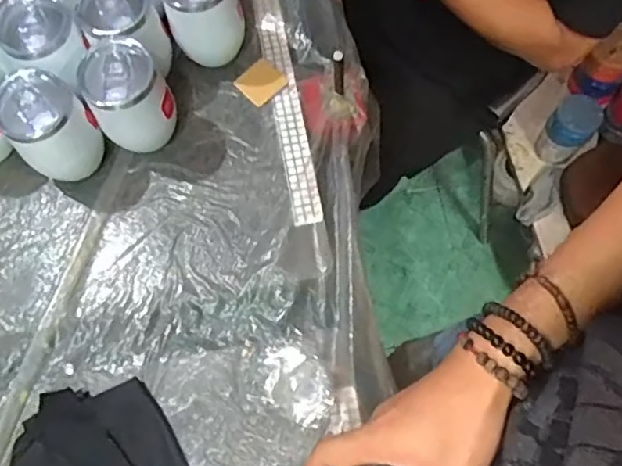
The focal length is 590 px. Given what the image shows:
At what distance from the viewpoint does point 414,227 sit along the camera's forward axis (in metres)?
1.596

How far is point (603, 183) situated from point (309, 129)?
0.782 m

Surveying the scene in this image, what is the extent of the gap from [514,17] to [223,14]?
380 millimetres

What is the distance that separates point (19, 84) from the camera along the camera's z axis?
0.602m

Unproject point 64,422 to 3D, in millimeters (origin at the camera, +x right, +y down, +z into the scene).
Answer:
(-238, 183, 572)

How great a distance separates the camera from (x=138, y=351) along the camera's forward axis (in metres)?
0.616

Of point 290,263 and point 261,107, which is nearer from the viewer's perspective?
point 290,263

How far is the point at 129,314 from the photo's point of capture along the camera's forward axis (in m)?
0.628

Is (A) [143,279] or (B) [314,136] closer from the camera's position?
(A) [143,279]

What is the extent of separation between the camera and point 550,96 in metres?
1.383

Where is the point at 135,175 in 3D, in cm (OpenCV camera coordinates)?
(-20.6, -6.8, 69.5)

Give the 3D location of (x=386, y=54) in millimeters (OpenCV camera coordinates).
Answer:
(137, -327, 1082)

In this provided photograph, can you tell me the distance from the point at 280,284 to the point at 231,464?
0.602 feet

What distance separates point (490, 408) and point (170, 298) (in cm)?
38.2

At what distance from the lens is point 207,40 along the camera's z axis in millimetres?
691

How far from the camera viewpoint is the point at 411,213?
5.294 feet

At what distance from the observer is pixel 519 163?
4.553ft

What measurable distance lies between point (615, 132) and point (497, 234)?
37.8 cm

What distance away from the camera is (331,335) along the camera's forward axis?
611 millimetres

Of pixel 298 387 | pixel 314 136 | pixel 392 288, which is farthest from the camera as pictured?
pixel 392 288

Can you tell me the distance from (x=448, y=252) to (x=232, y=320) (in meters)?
1.043

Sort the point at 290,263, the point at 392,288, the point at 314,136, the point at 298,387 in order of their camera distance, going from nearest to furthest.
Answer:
the point at 298,387, the point at 290,263, the point at 314,136, the point at 392,288
